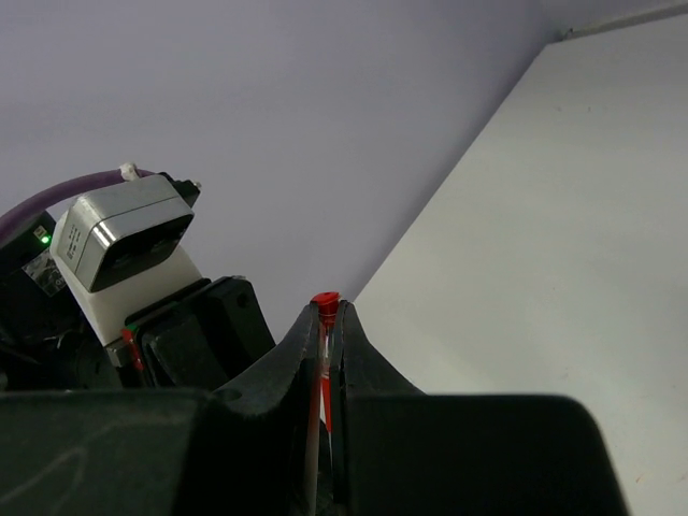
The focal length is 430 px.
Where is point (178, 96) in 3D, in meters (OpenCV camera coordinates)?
(-0.221, -0.218, 0.557)

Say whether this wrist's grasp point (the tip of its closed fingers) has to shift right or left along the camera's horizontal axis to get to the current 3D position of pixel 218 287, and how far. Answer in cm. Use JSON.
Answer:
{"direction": "left", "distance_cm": 5.8}

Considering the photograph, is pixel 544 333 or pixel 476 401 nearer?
pixel 476 401

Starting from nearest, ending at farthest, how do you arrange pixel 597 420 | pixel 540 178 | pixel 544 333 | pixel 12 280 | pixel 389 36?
pixel 12 280, pixel 597 420, pixel 544 333, pixel 540 178, pixel 389 36

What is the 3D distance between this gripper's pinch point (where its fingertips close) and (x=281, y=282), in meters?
0.545

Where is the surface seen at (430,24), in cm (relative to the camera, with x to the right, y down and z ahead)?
(12.6, -35.5, 63.1)

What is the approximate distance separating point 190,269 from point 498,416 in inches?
7.88

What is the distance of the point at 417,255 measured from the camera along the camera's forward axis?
61.8 cm

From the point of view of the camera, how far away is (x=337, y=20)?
1.934ft

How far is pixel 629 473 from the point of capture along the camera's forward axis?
0.286 metres

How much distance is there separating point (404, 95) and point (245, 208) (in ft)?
0.980

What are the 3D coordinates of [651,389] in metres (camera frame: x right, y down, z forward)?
(0.221, 0.093, 0.303)

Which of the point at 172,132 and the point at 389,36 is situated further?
the point at 389,36

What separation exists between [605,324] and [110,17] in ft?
2.067

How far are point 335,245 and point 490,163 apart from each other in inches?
10.47

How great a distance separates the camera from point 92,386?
0.226 meters

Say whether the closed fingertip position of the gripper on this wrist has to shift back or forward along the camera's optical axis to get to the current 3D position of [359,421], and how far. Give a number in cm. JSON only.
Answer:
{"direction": "back", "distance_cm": 11.6}

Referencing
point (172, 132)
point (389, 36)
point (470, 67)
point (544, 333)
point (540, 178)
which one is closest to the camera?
point (544, 333)

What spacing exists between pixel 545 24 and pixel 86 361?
790 millimetres

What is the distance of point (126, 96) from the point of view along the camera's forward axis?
53.7cm

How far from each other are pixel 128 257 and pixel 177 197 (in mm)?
32

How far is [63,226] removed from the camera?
0.171m

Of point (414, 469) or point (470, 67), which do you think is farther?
point (470, 67)

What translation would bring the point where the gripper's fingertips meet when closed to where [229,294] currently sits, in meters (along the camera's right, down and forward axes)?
(-0.051, -0.003, 0.055)

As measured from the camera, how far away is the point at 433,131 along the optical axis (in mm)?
687

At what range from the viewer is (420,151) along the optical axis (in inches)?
27.16

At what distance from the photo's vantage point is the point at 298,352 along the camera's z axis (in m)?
0.100
